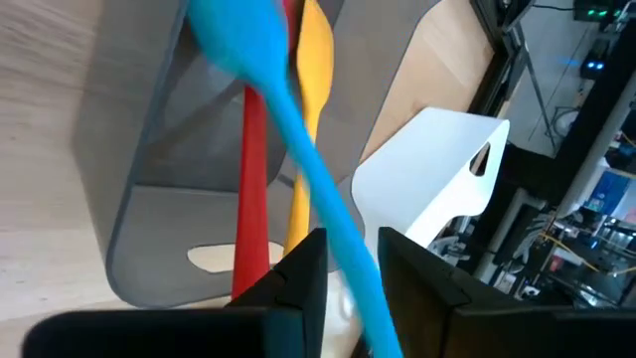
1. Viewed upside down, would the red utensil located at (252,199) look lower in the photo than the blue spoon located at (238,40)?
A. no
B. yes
A. no
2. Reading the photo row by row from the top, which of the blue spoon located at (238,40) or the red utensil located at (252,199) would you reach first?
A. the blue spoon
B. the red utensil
A. the blue spoon
